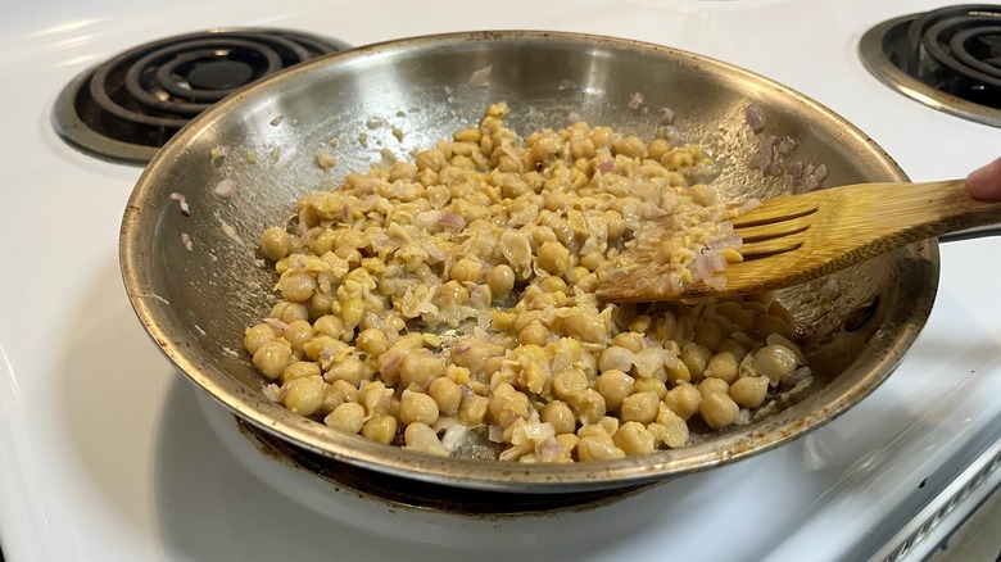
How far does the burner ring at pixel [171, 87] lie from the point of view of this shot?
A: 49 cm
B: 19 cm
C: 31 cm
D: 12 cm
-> A
